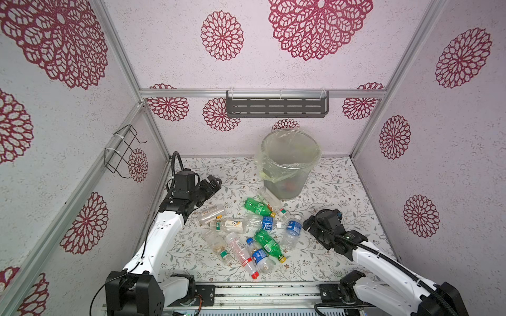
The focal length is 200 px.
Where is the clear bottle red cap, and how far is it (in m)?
(238, 245), 0.827 m
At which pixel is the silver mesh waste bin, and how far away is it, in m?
(288, 163), 0.812 m
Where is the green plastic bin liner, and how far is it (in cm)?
(276, 161), 82.0 cm
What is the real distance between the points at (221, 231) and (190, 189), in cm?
36.3
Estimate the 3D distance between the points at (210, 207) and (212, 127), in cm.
45.6
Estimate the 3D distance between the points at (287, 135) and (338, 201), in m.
0.438
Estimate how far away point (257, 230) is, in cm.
92.8
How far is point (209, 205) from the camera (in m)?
1.013
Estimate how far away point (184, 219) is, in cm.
57.6
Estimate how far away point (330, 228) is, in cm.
64.9
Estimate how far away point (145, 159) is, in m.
1.035
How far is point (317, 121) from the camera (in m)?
1.105
